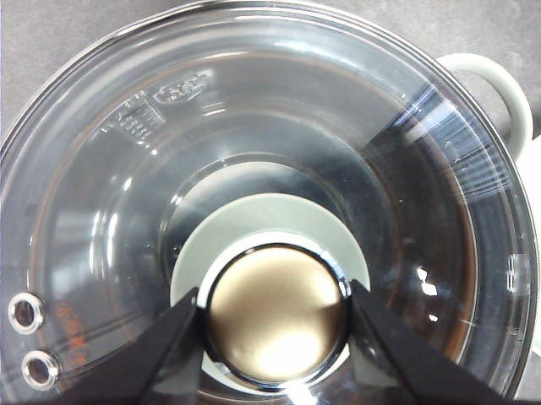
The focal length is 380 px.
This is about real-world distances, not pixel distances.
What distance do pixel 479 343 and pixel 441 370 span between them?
130 millimetres

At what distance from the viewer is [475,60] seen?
0.623ft

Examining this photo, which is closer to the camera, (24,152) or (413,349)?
(413,349)

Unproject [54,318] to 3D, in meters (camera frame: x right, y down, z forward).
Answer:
(-0.107, 0.055, 0.182)

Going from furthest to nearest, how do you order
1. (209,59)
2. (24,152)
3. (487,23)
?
(487,23) → (209,59) → (24,152)

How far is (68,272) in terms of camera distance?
0.196 meters

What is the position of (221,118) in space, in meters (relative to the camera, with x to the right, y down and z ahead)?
(-0.036, -0.051, 0.235)

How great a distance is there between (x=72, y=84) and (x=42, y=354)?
0.117 m

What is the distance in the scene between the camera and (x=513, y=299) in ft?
0.579

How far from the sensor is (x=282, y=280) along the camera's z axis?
0.355ft

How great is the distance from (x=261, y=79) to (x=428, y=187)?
0.108m

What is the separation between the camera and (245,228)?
12.8cm

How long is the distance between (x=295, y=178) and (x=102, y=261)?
13.8 cm

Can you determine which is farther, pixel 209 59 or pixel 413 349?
pixel 209 59

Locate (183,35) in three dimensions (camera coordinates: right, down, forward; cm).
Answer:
(-4.2, -7.2, 16.6)

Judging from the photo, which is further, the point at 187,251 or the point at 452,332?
the point at 452,332

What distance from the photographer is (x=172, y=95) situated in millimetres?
196

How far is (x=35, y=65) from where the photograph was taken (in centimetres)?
29.6

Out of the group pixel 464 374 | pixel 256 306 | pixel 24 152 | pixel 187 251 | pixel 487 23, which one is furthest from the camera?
pixel 487 23

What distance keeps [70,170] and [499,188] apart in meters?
0.199

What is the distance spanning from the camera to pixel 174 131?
22.6 cm

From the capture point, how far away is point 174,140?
0.234 metres

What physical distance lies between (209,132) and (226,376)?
16.4 cm
